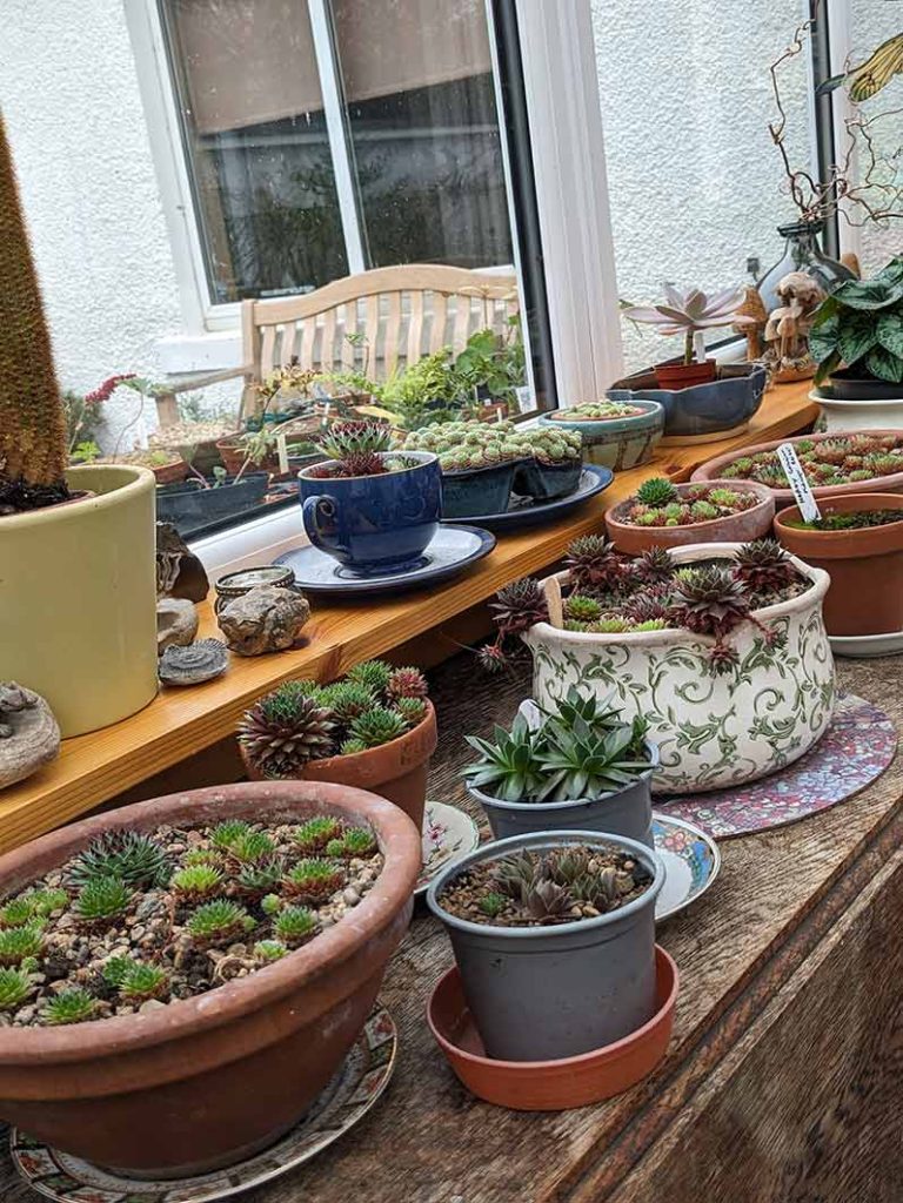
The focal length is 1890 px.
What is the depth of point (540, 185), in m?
1.910
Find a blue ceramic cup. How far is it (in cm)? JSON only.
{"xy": [374, 515], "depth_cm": 143.7}
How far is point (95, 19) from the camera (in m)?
1.553
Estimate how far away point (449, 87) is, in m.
1.915
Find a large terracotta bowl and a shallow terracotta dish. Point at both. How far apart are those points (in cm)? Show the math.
Large terracotta bowl: at (699, 530), depth: about 154.9 cm
Shallow terracotta dish: at (552, 1074), depth: about 108.9 cm
Offset across the image: about 36.2 cm
Depth offset = 154.9 - 108.9 = 46.0 cm
Distance = sqrt(offset across the image^2 + depth offset^2) = sqrt(36.2^2 + 46.0^2) = 58.5 cm
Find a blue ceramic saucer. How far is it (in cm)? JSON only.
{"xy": [413, 577], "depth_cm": 146.6}
